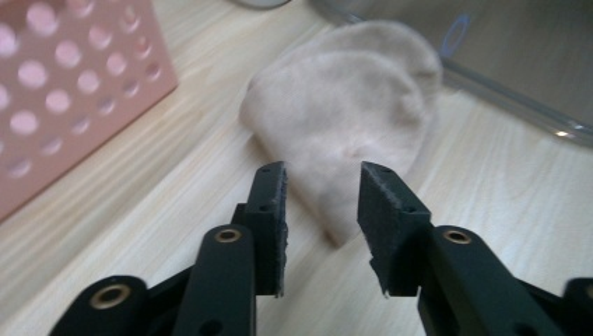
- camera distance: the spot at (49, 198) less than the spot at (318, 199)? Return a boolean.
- false
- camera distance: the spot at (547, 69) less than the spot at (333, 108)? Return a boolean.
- false
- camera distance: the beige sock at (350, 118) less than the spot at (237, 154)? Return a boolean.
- true
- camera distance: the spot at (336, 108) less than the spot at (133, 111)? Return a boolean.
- true
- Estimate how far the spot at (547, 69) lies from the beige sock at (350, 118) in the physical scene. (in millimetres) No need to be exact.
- 161 mm
